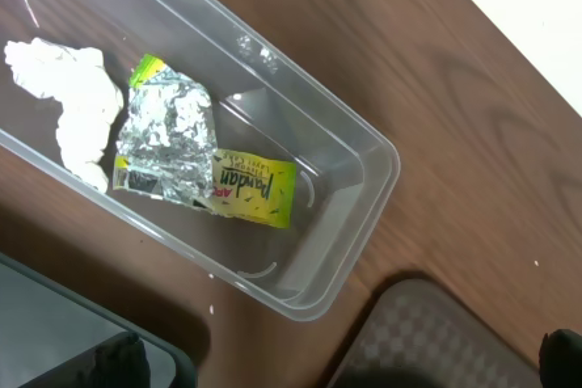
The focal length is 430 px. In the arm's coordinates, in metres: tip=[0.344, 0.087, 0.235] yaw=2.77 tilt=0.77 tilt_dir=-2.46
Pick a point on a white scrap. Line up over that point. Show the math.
White scrap: at (59, 72)
Spot straight below the gripper: (192, 306)
Gap right in the picture ≈ -0.097 m
Gap up in the picture ≈ 0.146 m
Picture right, in the arm's axes = (cos(yaw), sin(yaw)) = (cos(2.77), sin(2.77)) = (-0.932, 0.363)
Picture up, in the arm's axes = (-sin(yaw), cos(yaw)) = (-0.363, -0.932)
Move = gap right × picture right + gap up × picture up = -0.097 × (-0.932, 0.363) + 0.146 × (-0.363, -0.932) = (0.037, -0.171) m
Target = tip + move = (0.344, 0.087) + (0.037, -0.171) = (0.381, -0.084) m
Length of the move = √(0.037² + (-0.171)²) = 0.175 m
Lined up before the move (within 0.02 m)? 0.175 ≥ 0.02, so no
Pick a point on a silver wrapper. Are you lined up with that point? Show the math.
Silver wrapper: at (168, 146)
Spot straight below the gripper: (192, 306)
Gap right in the picture ≈ -0.029 m
Gap up in the picture ≈ 0.109 m
Picture right, in the arm's axes = (cos(yaw), sin(yaw)) = (cos(2.77), sin(2.77)) = (-0.932, 0.363)
Picture up, in the arm's axes = (-sin(yaw), cos(yaw)) = (-0.363, -0.932)
Move = gap right × picture right + gap up × picture up = -0.029 × (-0.932, 0.363) + 0.109 × (-0.363, -0.932) = (-0.013, -0.112) m
Target = tip + move = (0.344, 0.087) + (-0.013, -0.112) = (0.331, -0.025) m
Length of the move = √((-0.013)² + (-0.112)²) = 0.113 m
Lined up (within 0.02 m)? 0.113 ≥ 0.02, so no
